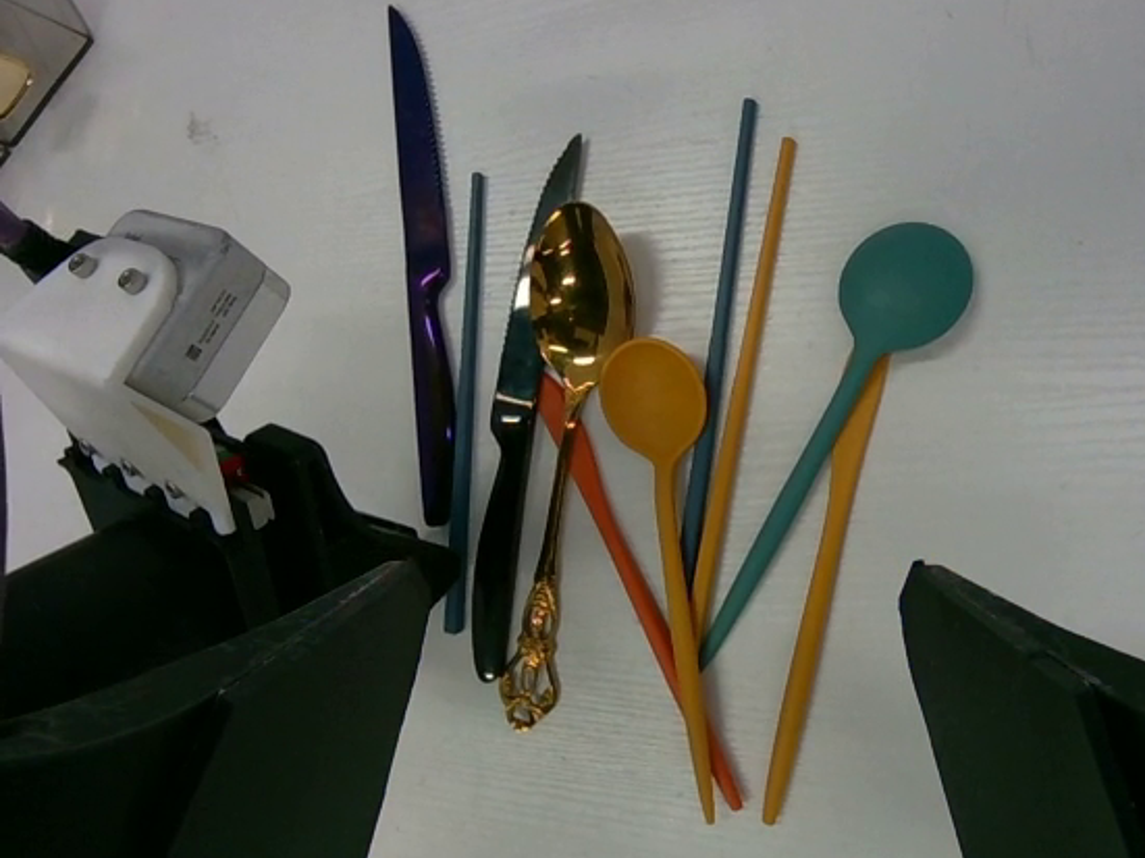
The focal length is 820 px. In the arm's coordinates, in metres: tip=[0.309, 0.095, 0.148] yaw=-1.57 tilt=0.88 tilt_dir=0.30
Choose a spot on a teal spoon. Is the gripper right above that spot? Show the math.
Teal spoon: at (907, 281)
Spot straight below the gripper: (803, 513)
Offset right in the picture ~ 0.035 m
Offset up in the picture ~ 0.077 m
Picture right, in the arm's axes = (cos(yaw), sin(yaw)) = (cos(-1.57), sin(-1.57)) = (0.001, -1.000)
Picture up, in the arm's axes = (-sin(yaw), cos(yaw)) = (1.000, 0.001)
Move = offset right * picture right + offset up * picture up = 0.035 * (0.001, -1.000) + 0.077 * (1.000, 0.001) = (0.077, -0.035) m
Goal = tip + move = (0.309, 0.095) + (0.077, -0.035) = (0.386, 0.060) m
Distance to move = sqrt(0.077**2 + (-0.035)**2) = 0.085 m
Lined up (within 0.02 m)? 0.085 >= 0.02, so no
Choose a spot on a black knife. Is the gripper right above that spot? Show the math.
Black knife: at (412, 106)
Spot straight below the gripper: (803, 513)
Offset right in the picture ~ -0.158 m
Offset up in the picture ~ 0.162 m
Picture right, in the arm's axes = (cos(yaw), sin(yaw)) = (cos(-1.57), sin(-1.57)) = (0.001, -1.000)
Picture up, in the arm's axes = (-sin(yaw), cos(yaw)) = (1.000, 0.001)
Move = offset right * picture right + offset up * picture up = -0.158 * (0.001, -1.000) + 0.162 * (1.000, 0.001) = (0.162, 0.158) m
Goal = tip + move = (0.309, 0.095) + (0.162, 0.158) = (0.471, 0.253) m
Distance to move = sqrt(0.162**2 + 0.158**2) = 0.226 m
Lined up (within 0.02 m)? 0.226 >= 0.02, so no
